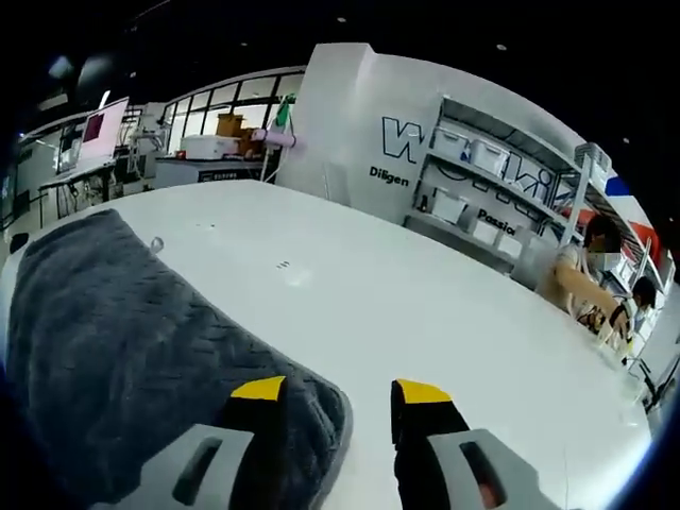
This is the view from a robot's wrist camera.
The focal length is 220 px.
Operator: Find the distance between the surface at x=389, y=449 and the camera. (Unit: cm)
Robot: It's about 13.0 centimeters away.
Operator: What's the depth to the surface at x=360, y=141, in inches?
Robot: The camera is 88.3 inches from the surface at x=360, y=141.
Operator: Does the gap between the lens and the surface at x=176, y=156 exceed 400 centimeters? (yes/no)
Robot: no
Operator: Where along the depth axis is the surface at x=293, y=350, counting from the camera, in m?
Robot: 0.202 meters.
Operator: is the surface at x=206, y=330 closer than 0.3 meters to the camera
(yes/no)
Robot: yes
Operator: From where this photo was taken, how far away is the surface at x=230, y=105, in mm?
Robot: 3192 millimeters from the camera.
